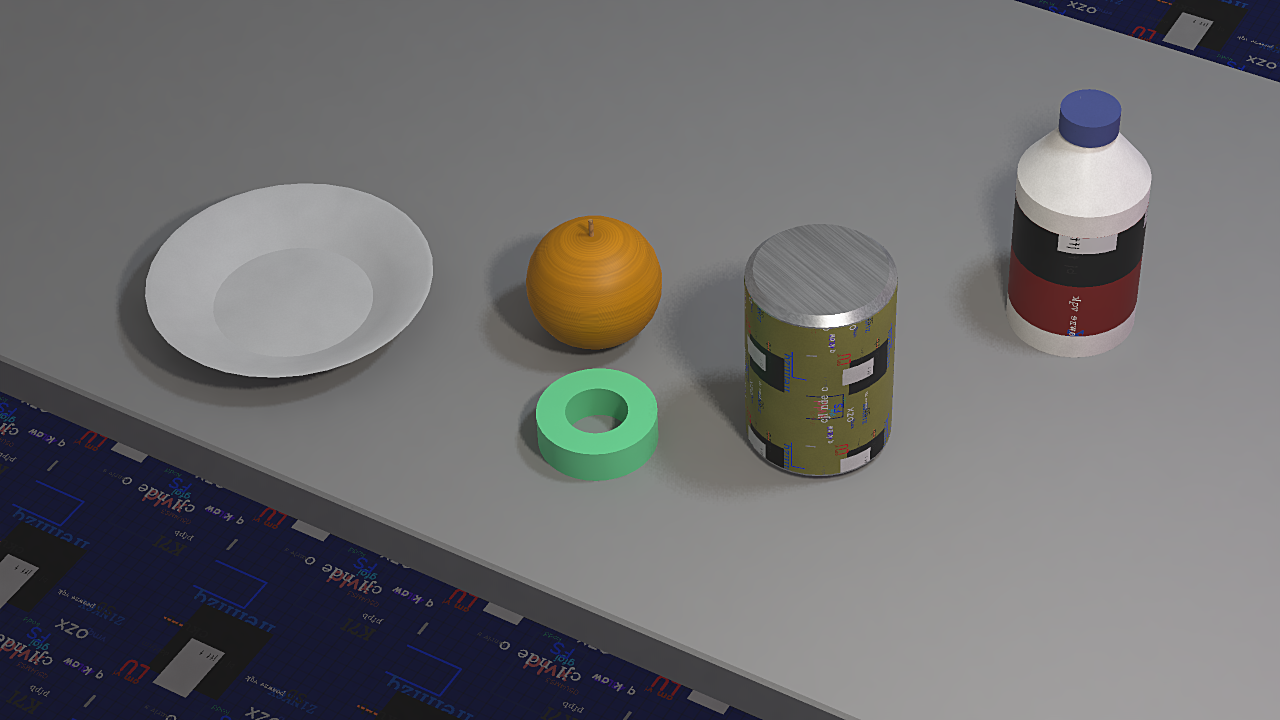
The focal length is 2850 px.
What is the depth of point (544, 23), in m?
1.705
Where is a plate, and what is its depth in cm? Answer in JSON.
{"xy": [289, 280], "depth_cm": 154.1}
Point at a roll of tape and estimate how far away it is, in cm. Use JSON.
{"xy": [597, 448], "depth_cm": 142.2}
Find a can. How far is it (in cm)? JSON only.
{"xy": [819, 348], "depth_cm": 136.3}
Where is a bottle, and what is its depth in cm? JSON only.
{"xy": [1078, 232], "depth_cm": 142.6}
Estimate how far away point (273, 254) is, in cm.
155.7
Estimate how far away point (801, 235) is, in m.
1.395
